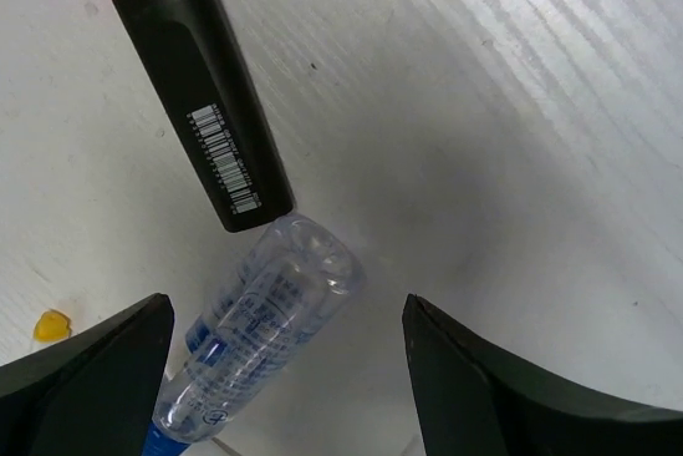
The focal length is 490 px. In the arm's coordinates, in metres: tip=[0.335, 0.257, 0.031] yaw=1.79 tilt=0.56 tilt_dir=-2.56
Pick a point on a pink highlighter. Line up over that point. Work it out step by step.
Pink highlighter: pixel (167, 4)
Where the gripper would land: (286, 305)
Error right in the image ≈ -0.031 m
Error up in the image ≈ 0.084 m
Image right, in the arm's axes = (cos(yaw), sin(yaw)) = (cos(1.79), sin(1.79)) = (-0.217, 0.976)
Image up, in the arm's axes = (-sin(yaw), cos(yaw)) = (-0.976, -0.217)
Move = error right × image right + error up × image up = -0.031 × (-0.217, 0.976) + 0.084 × (-0.976, -0.217) = (-0.075, -0.048) m
Goal = tip + move = (0.335, 0.257) + (-0.075, -0.048) = (0.260, 0.209) m
Distance to move = √((-0.075)² + (-0.048)²) = 0.089 m
Already lined up (within 0.02 m)? 0.089 ≥ 0.02, so no
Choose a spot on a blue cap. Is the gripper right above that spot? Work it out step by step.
Blue cap: pixel (162, 449)
Where the gripper would land: (286, 305)
Error right in the image ≈ -0.048 m
Error up in the image ≈ -0.065 m
Image right, in the arm's axes = (cos(yaw), sin(yaw)) = (cos(1.79), sin(1.79)) = (-0.217, 0.976)
Image up, in the arm's axes = (-sin(yaw), cos(yaw)) = (-0.976, -0.217)
Move = error right × image right + error up × image up = -0.048 × (-0.217, 0.976) + (-0.065) × (-0.976, -0.217) = (0.074, -0.033) m
Goal = tip + move = (0.335, 0.257) + (0.074, -0.033) = (0.409, 0.224) m
Distance to move = √(0.074² + (-0.033)²) = 0.081 m
Lined up (within 0.02 m)? 0.081 ≥ 0.02, so no
